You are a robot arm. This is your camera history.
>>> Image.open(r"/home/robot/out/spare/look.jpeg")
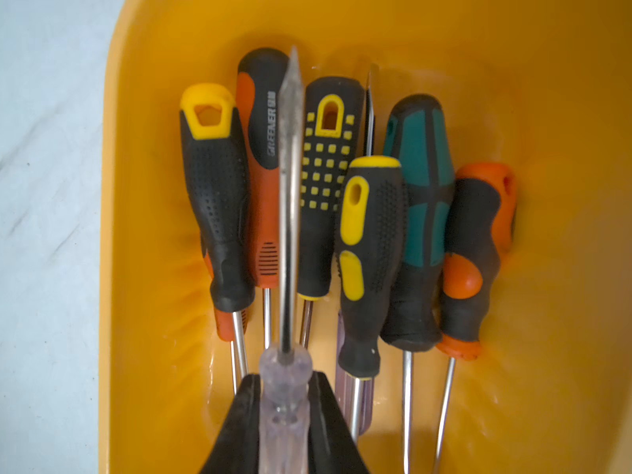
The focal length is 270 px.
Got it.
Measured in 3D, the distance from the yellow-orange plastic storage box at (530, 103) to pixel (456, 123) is 2.5cm.
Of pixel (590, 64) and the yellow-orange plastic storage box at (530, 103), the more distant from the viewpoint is the yellow-orange plastic storage box at (530, 103).
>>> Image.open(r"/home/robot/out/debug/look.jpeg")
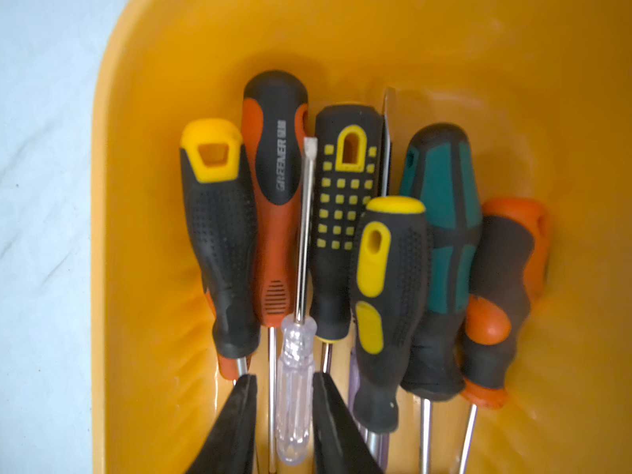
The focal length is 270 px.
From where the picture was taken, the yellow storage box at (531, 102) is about 10.8cm away.
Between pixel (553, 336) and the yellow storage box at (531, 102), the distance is 7.9cm.
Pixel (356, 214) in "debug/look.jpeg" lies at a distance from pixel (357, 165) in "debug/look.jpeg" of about 1.6cm.
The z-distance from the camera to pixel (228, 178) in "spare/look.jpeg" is 9.5cm.
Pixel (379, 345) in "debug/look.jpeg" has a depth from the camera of 9.3cm.
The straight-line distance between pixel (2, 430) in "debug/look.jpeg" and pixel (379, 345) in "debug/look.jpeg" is 29.0cm.
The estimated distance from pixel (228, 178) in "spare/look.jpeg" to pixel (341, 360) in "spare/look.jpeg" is 8.4cm.
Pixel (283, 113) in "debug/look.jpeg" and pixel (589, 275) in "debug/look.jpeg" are 11.2cm apart.
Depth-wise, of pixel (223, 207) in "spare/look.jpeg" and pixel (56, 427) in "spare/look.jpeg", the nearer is pixel (223, 207) in "spare/look.jpeg".
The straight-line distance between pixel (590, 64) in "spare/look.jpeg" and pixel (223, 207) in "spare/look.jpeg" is 12.2cm.
